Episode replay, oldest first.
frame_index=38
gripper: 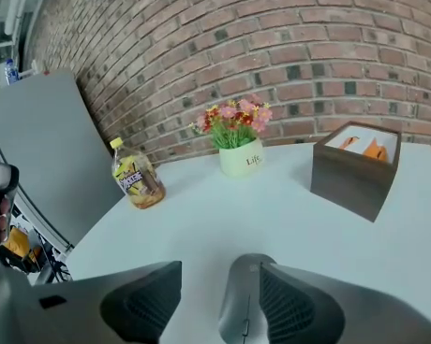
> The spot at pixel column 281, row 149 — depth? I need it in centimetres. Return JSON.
{"result_cm": 44.6}
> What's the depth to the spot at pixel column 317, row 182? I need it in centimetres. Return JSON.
{"result_cm": 22.0}
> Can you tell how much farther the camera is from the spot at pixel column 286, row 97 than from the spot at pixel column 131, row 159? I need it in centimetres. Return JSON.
{"result_cm": 8.7}
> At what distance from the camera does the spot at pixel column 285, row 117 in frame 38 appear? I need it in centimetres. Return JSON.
{"result_cm": 45.1}
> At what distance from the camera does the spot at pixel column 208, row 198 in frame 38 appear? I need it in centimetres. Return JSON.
{"result_cm": 33.1}
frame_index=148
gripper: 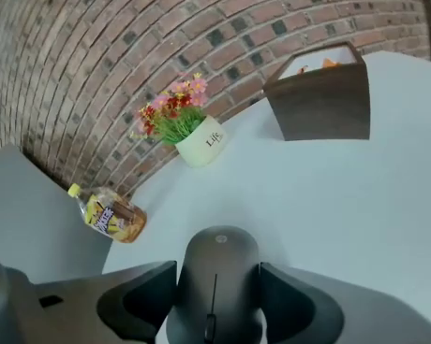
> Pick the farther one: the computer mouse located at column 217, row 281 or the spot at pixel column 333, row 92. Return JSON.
{"result": "spot at pixel column 333, row 92"}
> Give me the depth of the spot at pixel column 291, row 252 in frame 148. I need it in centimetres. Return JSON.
{"result_cm": 11.0}
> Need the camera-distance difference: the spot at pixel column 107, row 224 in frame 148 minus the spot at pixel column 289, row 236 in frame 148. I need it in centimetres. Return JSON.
{"result_cm": 15.4}
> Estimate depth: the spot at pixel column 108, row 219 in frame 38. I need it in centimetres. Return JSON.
{"result_cm": 41.2}
